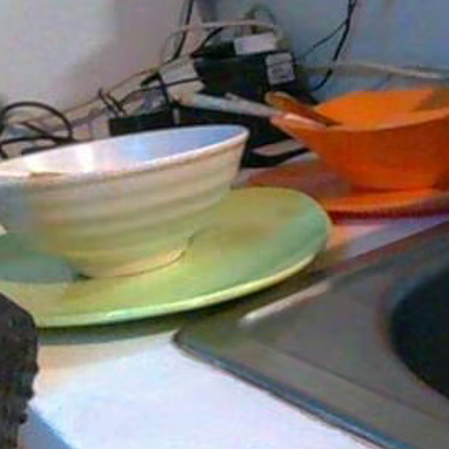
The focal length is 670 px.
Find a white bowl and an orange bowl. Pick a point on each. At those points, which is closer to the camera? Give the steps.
White bowl: at (130, 197), depth ≈ 31.5 cm
Orange bowl: at (428, 144), depth ≈ 41.8 cm
Depths: 31.5 < 41.8
Closer: white bowl
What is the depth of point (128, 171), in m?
0.304
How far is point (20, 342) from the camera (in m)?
0.092
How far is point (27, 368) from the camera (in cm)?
9.3
